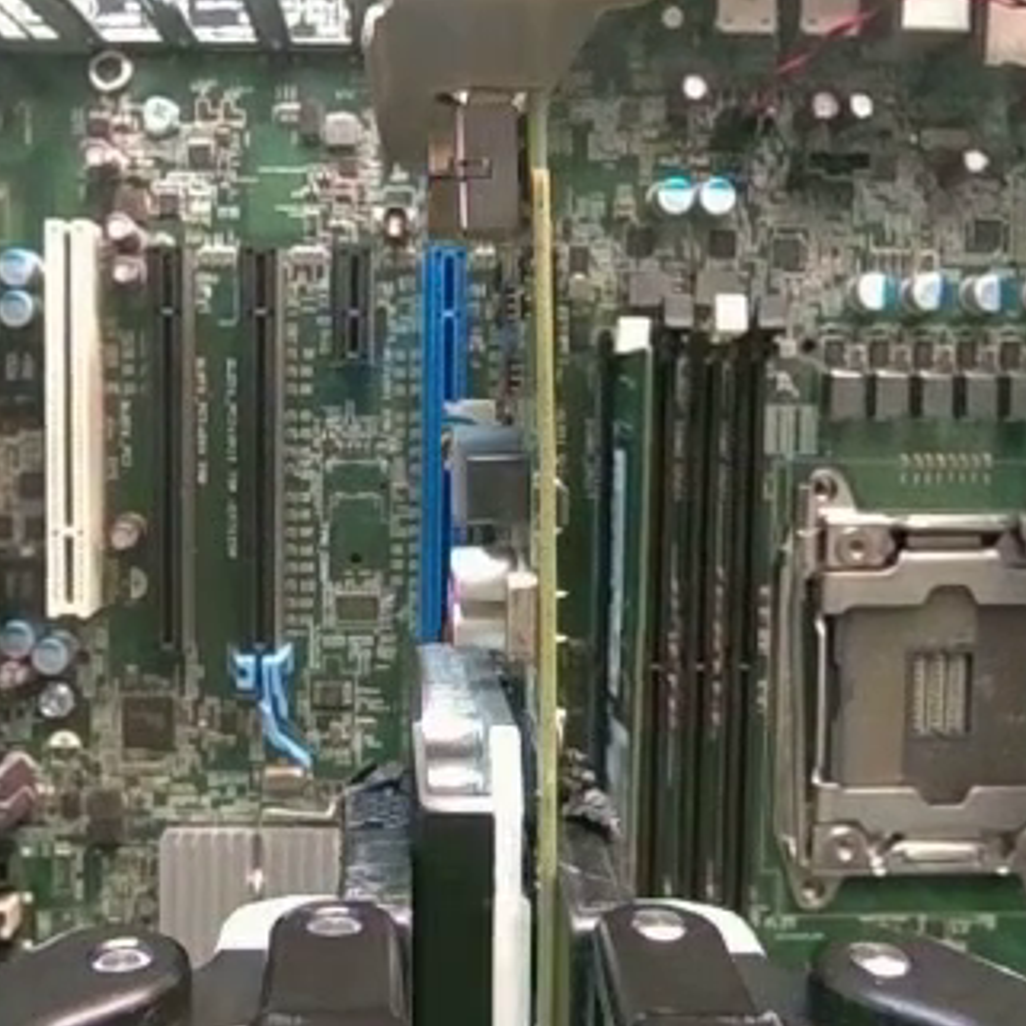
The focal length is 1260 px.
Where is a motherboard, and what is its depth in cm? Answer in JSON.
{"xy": [938, 330], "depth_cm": 28.6}
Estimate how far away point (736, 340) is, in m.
0.27
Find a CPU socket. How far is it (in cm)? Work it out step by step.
Location: (938, 634)
Opposite edges: (938, 513), (938, 874)
Apparent span = 874 - 513 = 361 px
Physical span ~ 8.4 cm
Distance = focal length * physical span / apparent span = 1260 * 8.4 / 361 = 29.3 cm
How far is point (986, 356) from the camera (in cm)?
28.6
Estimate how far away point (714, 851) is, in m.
0.29
